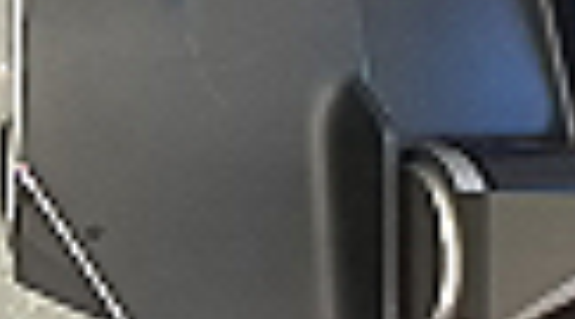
- depth of the spot at (188, 301)
In centimetres, please. Number only.
= 38.9
- Camera distance of the spot at (10, 287) (centimetres)? Number only.
= 68.2
- Work out how far the spot at (24, 3) is from the camera's viewpoint. In centimetres, please. Number only.
= 39.4
- Estimate the distance from the camera to the spot at (46, 287). In centimetres, please. Number only.
= 43.5
- what depth is the spot at (315, 251) at
In centimetres, please. Number only.
= 40.7
